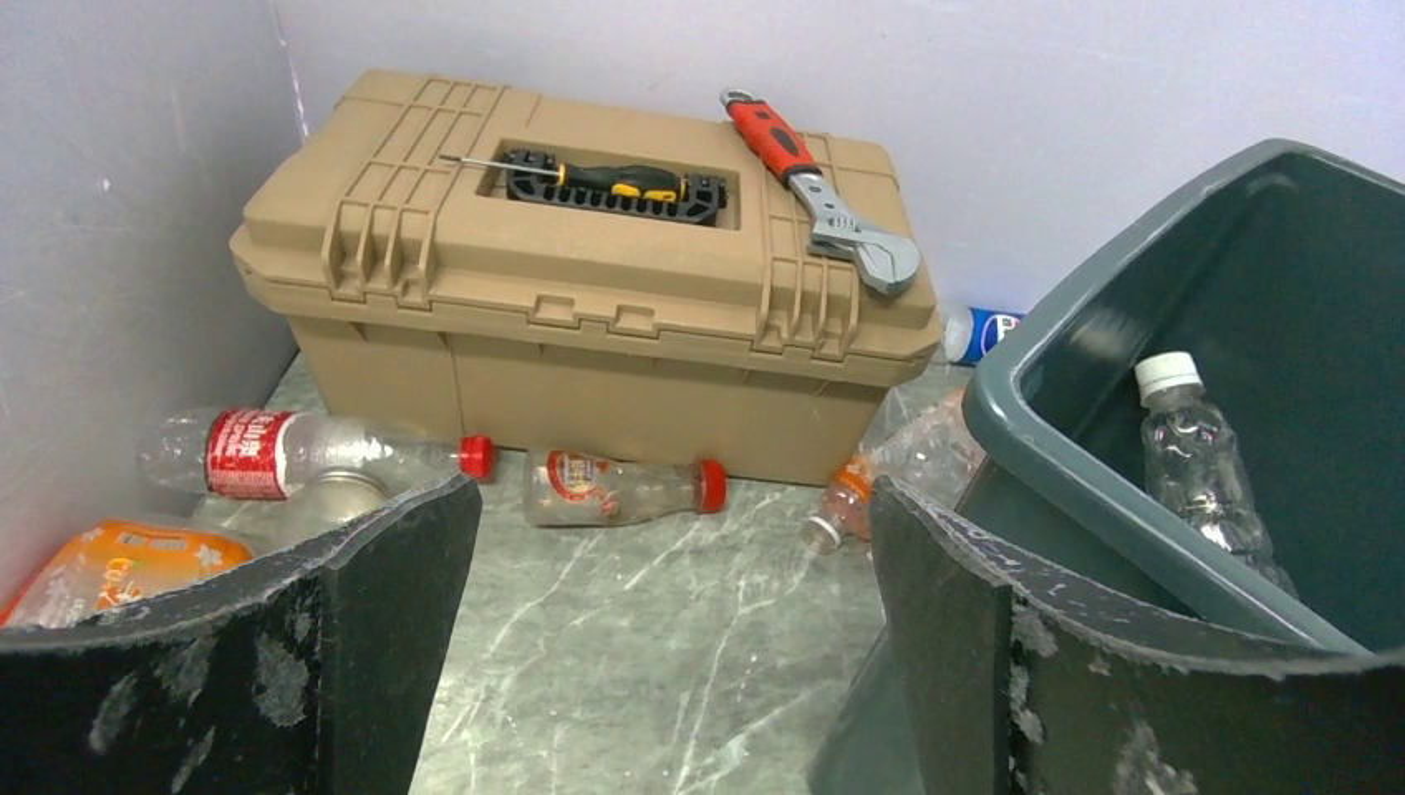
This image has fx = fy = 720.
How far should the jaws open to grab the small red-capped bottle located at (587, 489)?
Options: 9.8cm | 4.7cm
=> 4.7cm
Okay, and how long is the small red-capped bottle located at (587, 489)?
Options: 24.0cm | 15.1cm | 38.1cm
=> 15.1cm
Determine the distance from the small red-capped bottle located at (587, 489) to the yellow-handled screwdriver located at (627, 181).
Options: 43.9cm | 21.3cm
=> 21.3cm
